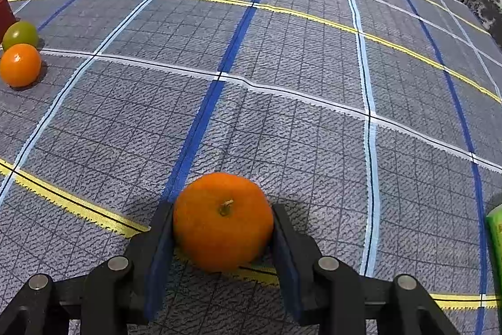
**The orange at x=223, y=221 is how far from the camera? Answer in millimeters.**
Estimated at 96 mm.

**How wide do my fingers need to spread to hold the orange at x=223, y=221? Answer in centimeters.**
Best guess: 4 cm.

